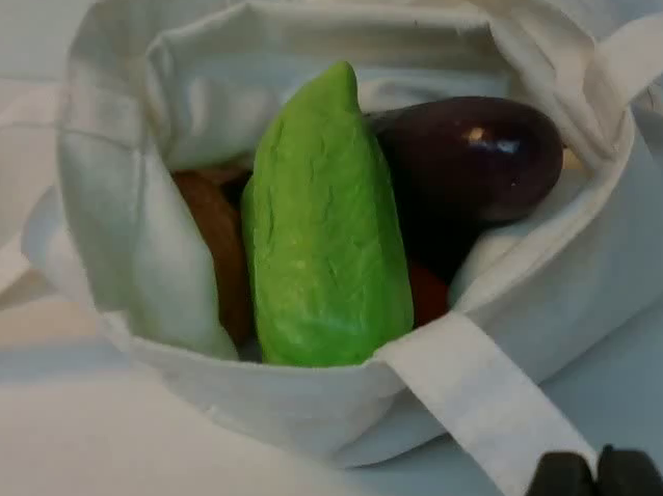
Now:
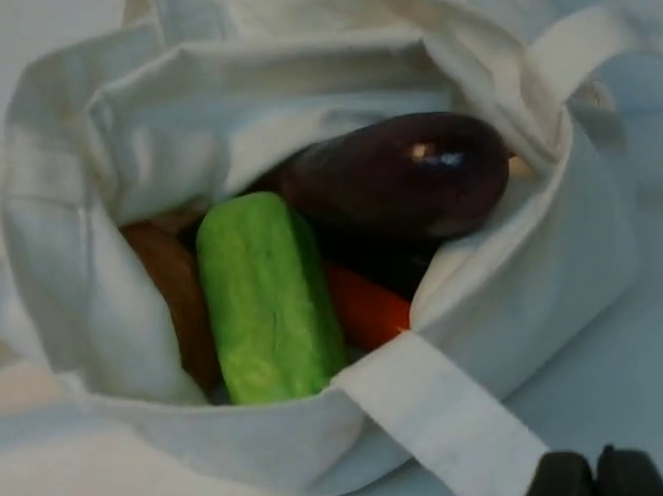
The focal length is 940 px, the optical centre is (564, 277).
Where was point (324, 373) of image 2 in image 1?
[368, 343]
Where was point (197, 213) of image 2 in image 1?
[244, 169]
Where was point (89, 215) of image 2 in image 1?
[144, 158]
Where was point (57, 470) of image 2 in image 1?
[79, 409]
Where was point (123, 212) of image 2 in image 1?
[174, 159]
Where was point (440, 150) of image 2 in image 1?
[497, 136]
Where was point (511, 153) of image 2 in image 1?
[565, 146]
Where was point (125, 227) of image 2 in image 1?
[176, 175]
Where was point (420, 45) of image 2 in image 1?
[486, 29]
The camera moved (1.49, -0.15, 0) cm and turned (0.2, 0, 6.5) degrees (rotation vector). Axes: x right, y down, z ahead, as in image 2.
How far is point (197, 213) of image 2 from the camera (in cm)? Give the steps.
In image 1: (244, 169)
Lens distortion: small
Without the rotation = (244, 169) rotated by (-0.2, 0, -6.5) degrees = (234, 209)
Parallax in x = 234 - 197 = 37 px
Pixels from centre = 234 - 564 = -330 px
Depth = (focal length × move right - pixels from centre × move ahead) / parallax = (940 × 1.49 - (-330) × 0) / 37 = (1400.6 - 0) / 37 = 1400.6 / 37 = 37.9 cm
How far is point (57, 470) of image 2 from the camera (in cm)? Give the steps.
In image 1: (79, 409)
Lens distortion: small
Without the rotation = (79, 409) rotated by (-0.2, 0, -6.5) degrees = (97, 466)
Parallax in x = 97 - 57 = 40 px
Pixels from centre = 97 - 564 = -467 px
Depth = (focal length × move right - pixels from centre × move ahead) / parallax = (940 × 1.49 - (-467) × 0) / 40 = (1400.6 - 0) / 40 = 1400.6 / 40 = 35.0 cm
